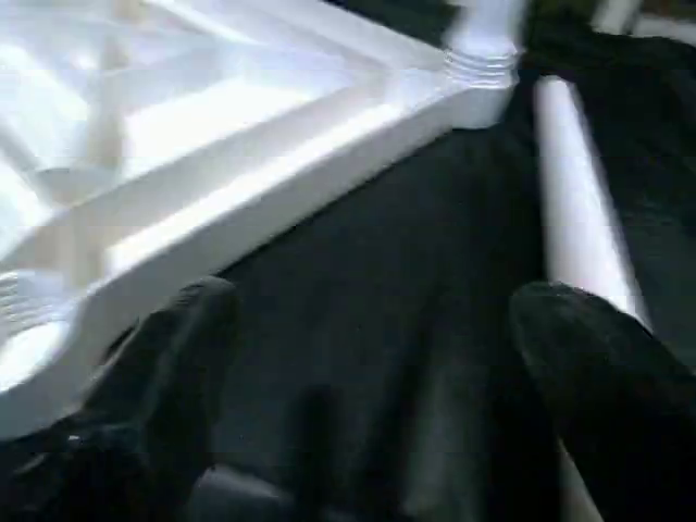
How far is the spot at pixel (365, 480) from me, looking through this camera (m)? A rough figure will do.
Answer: Looks like 0.15 m.
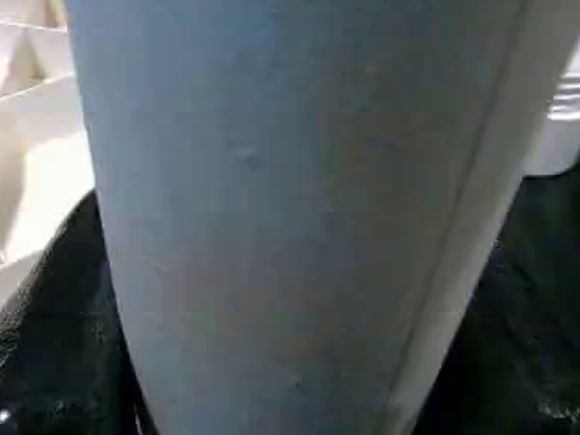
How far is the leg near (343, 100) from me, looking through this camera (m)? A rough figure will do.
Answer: Looks like 0.05 m.
